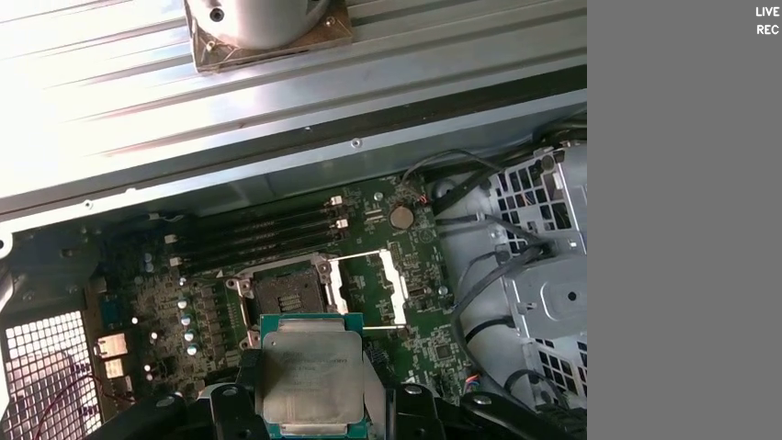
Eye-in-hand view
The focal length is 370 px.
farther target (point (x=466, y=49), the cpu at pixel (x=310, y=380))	point (x=466, y=49)
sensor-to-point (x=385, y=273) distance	32 cm
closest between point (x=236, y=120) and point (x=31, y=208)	point (x=31, y=208)
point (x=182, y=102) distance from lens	36 cm
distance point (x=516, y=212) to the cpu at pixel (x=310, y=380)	25 cm
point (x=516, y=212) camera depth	31 cm
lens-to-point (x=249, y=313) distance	32 cm
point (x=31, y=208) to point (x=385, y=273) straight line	26 cm
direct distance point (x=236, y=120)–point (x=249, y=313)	19 cm
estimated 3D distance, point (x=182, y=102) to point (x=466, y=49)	29 cm
